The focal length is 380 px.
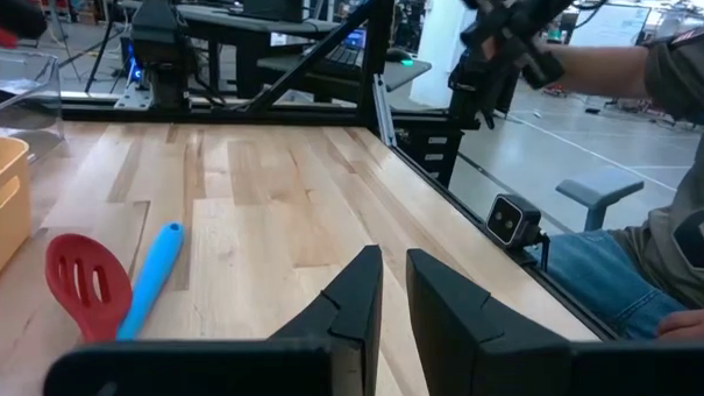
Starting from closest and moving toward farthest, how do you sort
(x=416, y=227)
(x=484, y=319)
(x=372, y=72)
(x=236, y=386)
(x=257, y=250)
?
(x=236, y=386) → (x=484, y=319) → (x=257, y=250) → (x=416, y=227) → (x=372, y=72)

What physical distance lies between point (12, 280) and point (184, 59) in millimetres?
440

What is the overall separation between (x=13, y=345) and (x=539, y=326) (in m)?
0.307

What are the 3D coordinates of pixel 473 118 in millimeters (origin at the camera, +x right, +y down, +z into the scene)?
(267, -175, 822)

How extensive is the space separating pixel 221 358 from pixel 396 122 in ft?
2.500

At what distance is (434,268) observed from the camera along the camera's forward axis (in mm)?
89

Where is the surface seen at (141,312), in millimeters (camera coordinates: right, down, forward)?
(-145, 79, 261)

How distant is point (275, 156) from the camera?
0.570 metres

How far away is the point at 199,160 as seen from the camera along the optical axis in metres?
0.522

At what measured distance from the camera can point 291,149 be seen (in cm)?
60.3

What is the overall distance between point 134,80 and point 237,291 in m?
0.569

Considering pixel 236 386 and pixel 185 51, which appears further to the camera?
pixel 185 51

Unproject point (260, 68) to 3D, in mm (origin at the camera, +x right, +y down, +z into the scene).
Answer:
(-227, -321, 934)

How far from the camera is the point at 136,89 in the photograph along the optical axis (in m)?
0.681

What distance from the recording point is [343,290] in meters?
0.077

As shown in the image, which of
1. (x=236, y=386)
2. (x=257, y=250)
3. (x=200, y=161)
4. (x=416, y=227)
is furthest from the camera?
(x=200, y=161)

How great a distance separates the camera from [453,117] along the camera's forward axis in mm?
817

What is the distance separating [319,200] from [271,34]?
64.9 centimetres

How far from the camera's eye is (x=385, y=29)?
67.6cm

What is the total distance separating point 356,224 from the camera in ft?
1.399

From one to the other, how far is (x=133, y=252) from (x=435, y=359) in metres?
0.328

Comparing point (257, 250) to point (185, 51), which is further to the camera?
point (185, 51)

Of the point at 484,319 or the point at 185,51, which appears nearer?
the point at 484,319
